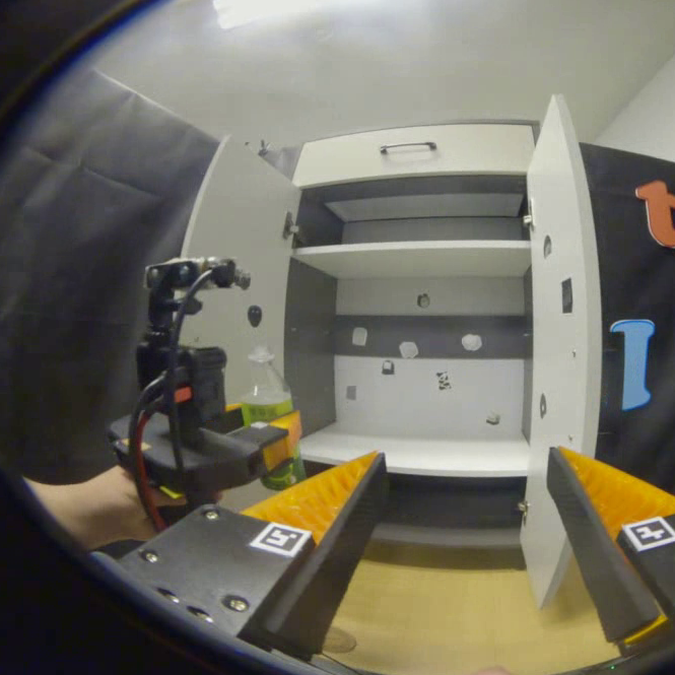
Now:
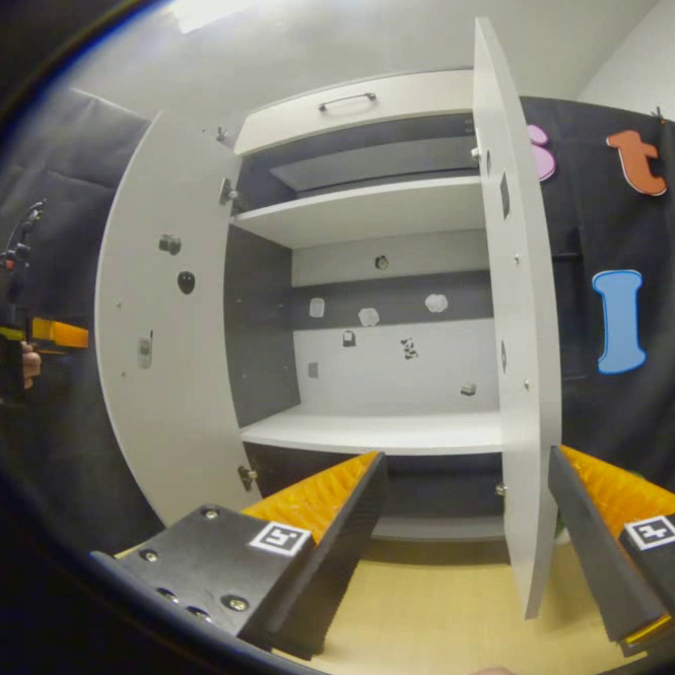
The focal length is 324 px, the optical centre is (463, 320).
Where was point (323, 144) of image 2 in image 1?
[381, 187]
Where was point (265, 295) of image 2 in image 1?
[311, 321]
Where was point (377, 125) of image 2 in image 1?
[436, 177]
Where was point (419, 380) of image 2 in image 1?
[450, 408]
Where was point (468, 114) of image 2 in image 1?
[522, 176]
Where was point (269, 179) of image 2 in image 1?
[323, 211]
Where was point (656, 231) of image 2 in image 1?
[672, 282]
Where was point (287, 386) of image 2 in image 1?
[326, 406]
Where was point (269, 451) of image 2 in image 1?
[306, 465]
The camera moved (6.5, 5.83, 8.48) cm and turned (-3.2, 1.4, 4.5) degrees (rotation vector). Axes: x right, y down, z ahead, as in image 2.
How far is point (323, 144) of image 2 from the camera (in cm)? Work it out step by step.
Match in image 1: (381, 187)
Lens distortion: too large to triangulate
Estimated depth ≈ 50.9 cm
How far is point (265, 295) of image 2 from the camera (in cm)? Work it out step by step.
Match in image 1: (311, 321)
Lens distortion: too large to triangulate
Estimated depth ≈ 60.2 cm
